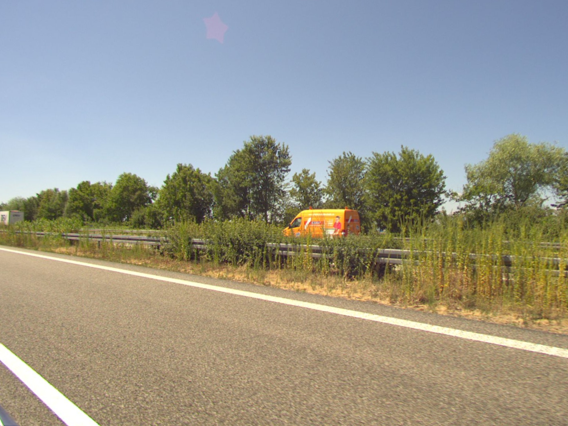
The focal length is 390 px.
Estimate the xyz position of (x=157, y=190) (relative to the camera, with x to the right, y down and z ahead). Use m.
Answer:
(-22.72, -3.97, 71.56)

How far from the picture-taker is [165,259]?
13.4 meters

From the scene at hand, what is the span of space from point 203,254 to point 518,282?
943cm

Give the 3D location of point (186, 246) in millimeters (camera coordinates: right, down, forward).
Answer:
(-3299, 1088, 13445)

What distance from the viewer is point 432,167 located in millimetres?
31274

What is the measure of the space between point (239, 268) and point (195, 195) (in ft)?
140

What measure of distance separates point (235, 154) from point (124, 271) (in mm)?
34807

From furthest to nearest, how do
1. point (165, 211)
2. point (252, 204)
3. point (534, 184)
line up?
point (165, 211), point (252, 204), point (534, 184)

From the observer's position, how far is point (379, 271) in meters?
8.65

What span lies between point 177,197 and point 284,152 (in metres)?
20.0

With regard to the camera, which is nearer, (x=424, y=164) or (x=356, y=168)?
(x=424, y=164)

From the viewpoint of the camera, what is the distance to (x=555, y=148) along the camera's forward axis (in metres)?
29.2

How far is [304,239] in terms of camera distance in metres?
10.2

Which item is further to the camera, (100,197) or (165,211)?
(100,197)

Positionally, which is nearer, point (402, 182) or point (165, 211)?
point (402, 182)

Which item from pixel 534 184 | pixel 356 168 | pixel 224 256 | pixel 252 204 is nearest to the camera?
pixel 224 256

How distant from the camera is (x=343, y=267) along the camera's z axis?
898 cm

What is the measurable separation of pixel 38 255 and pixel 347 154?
28.7m

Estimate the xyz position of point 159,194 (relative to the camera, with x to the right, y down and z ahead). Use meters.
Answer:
(-19.80, -2.93, 63.07)

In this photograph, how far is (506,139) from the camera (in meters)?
33.3

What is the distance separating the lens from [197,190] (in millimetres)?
52992

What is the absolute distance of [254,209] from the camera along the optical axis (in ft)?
140

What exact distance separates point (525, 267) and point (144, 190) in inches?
2748
